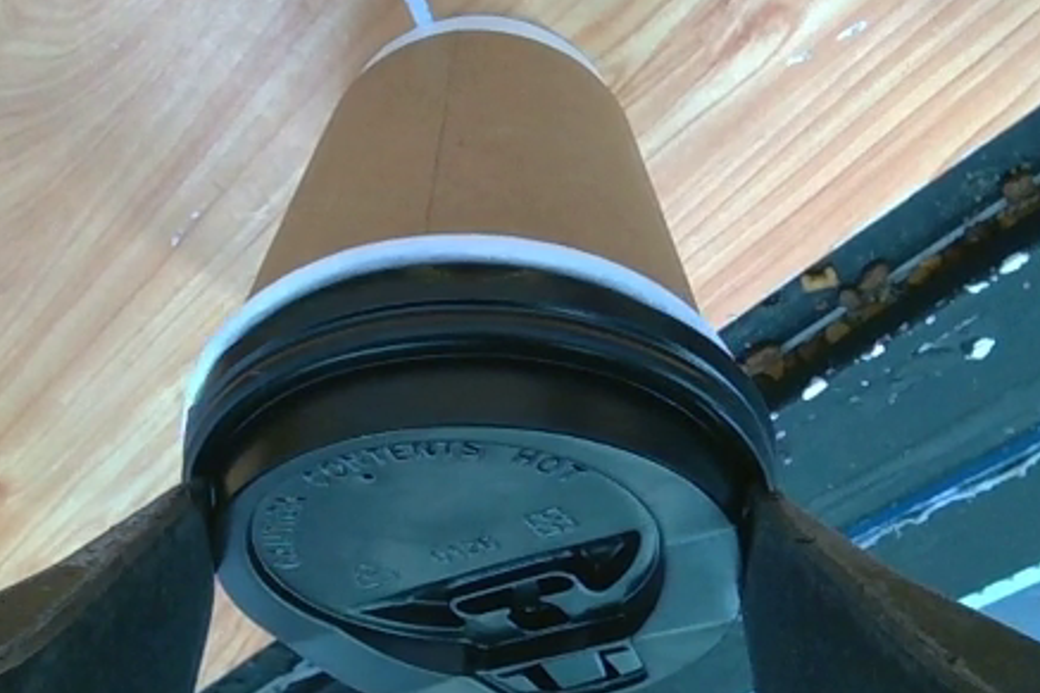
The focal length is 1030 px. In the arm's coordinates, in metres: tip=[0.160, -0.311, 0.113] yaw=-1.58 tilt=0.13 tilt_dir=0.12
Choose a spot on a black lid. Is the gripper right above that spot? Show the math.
Black lid: at (481, 439)
Where the gripper would land: (480, 504)
Offset right in the image ≈ 0.000 m
Offset up in the image ≈ 0.024 m
Image right, in the arm's axes = (cos(yaw), sin(yaw)) = (cos(-1.58), sin(-1.58)) = (-0.009, -1.000)
Image up, in the arm's axes = (-sin(yaw), cos(yaw)) = (1.000, -0.009)
Move = offset right × image right + offset up × image up = 0.000 × (-0.009, -1.000) + 0.024 × (1.000, -0.009) = (0.024, 0.000) m
Target = tip + move = (0.160, -0.311) + (0.024, 0.000) = (0.184, -0.311) m
Length of the move = √(0.024² + 0.000²) = 0.024 m
Lined up (within 0.02 m)? 0.024 ≥ 0.02, so no
